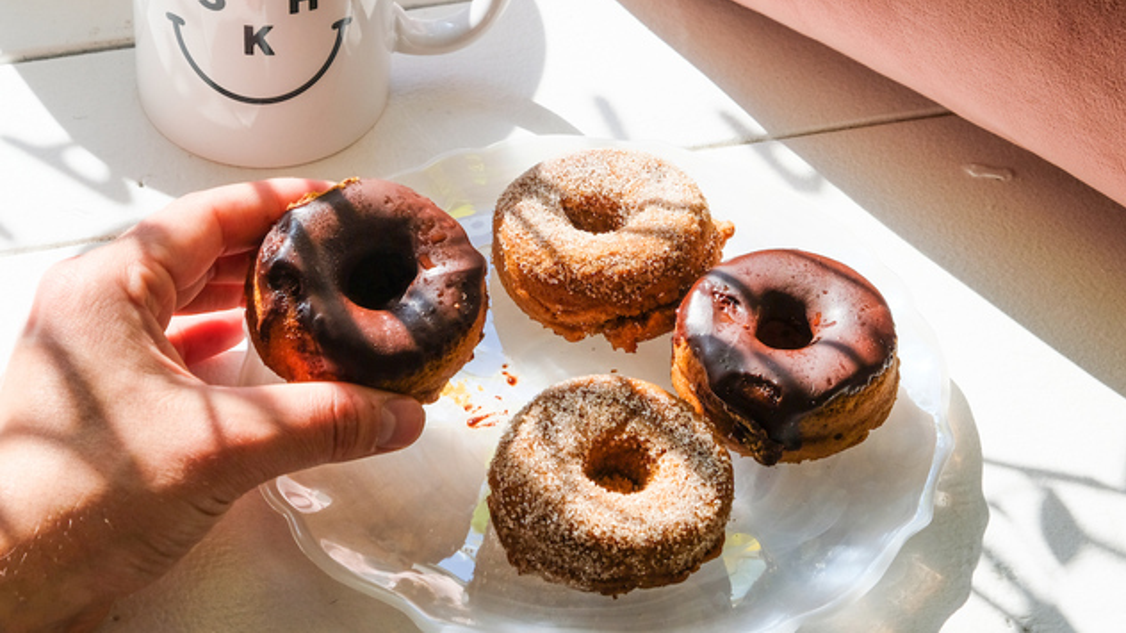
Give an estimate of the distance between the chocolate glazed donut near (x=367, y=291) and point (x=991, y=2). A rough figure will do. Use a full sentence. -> The distance separating the chocolate glazed donut near (x=367, y=291) and point (x=991, y=2) is roughly 21 centimetres.
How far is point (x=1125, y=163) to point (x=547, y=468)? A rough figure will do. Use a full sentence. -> The distance of point (x=1125, y=163) from point (x=547, y=468) is about 21 centimetres.
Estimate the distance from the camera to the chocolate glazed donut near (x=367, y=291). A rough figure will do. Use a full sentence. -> As far as I can tell, the chocolate glazed donut near (x=367, y=291) is 59 centimetres from the camera.
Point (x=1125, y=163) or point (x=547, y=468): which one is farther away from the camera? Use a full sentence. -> Between point (x=1125, y=163) and point (x=547, y=468), the one lying at greater depth is point (x=1125, y=163).
